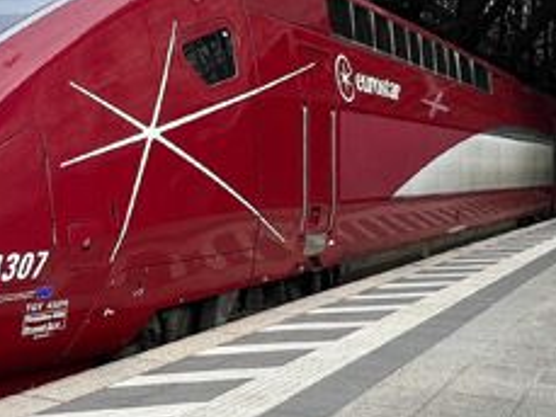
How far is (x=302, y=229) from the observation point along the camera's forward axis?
28.0 ft

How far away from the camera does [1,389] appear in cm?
541

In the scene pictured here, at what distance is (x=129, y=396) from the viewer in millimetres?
4874

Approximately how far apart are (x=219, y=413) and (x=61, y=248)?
1396mm

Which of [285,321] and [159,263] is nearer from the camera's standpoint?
[159,263]

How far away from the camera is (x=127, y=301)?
5.99 meters

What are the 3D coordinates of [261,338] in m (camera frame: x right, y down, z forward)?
(-0.12, 0.88, 6.65)

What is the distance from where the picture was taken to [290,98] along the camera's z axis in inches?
320

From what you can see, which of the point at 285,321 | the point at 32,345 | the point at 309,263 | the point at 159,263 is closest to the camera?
the point at 32,345

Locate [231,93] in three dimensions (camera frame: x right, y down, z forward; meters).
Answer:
(-0.34, -0.84, 7.13)

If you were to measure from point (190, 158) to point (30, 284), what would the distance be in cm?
179

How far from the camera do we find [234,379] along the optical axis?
5.25 m

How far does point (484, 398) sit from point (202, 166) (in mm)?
2561

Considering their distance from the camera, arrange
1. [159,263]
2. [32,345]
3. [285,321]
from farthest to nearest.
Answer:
[285,321]
[159,263]
[32,345]

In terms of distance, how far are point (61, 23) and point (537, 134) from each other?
1703cm

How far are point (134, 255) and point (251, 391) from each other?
55.1 inches

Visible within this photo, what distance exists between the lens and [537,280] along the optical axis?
34.8 feet

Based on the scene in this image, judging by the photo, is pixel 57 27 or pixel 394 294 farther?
pixel 394 294

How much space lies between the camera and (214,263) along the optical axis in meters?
7.03

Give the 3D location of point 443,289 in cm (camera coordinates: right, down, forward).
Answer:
(155, 77, 939)

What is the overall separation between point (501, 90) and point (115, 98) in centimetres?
1273

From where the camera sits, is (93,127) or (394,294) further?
(394,294)

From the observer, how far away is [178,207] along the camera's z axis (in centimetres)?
642
